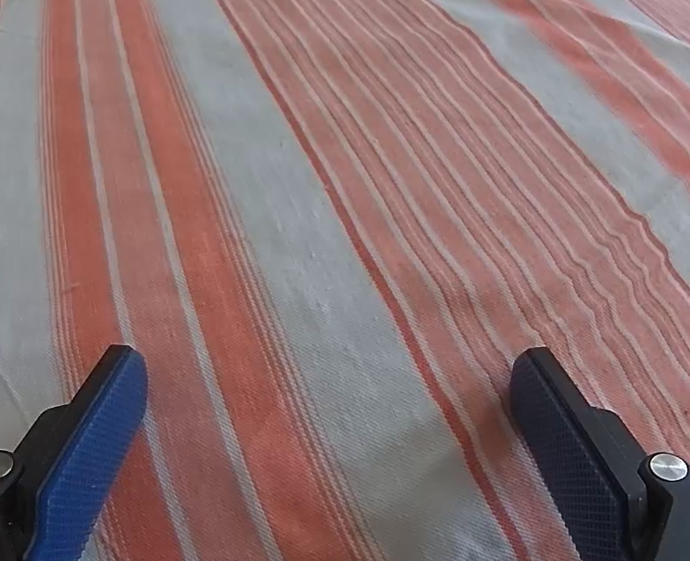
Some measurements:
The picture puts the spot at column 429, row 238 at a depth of fourteen centimetres.
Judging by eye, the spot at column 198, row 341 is thirteen centimetres from the camera.
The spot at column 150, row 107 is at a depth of seventeen centimetres.
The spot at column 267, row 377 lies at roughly twelve centimetres from the camera.
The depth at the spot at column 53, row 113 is seventeen centimetres.
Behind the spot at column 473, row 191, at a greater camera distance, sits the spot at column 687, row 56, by four centimetres.
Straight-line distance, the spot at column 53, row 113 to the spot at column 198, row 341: eleven centimetres.
